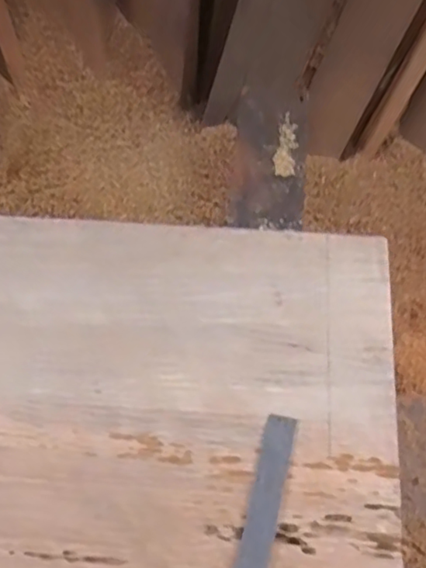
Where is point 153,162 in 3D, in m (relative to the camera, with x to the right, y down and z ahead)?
(-0.103, -0.210, 1.032)

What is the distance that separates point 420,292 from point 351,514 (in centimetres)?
63.4

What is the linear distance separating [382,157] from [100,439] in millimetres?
701

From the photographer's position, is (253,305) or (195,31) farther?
(195,31)

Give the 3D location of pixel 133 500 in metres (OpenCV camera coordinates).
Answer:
(-0.071, 0.192, 0.544)

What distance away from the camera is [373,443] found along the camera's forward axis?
0.560m

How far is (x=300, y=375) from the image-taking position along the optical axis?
0.585 m

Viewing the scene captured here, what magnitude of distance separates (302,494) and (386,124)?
2.198 ft

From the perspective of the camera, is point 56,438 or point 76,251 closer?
point 56,438

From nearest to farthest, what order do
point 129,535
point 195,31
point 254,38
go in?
point 129,535 < point 254,38 < point 195,31

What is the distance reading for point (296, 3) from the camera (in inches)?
32.14

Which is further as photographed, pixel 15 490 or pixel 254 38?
pixel 254 38

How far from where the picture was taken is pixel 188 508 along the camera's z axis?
0.540 metres

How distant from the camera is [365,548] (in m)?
0.525

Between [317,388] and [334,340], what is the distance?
0.052m

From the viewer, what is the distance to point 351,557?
1.714ft

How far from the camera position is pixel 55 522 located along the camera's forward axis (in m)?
0.538

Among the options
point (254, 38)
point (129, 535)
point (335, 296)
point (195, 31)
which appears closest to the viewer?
point (129, 535)

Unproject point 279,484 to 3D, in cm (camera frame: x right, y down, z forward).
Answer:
(6.0, 18.0, 54.5)

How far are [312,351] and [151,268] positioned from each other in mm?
187

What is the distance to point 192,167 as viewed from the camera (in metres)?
1.009

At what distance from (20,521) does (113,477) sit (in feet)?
0.286

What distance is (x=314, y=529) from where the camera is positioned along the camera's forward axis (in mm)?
533
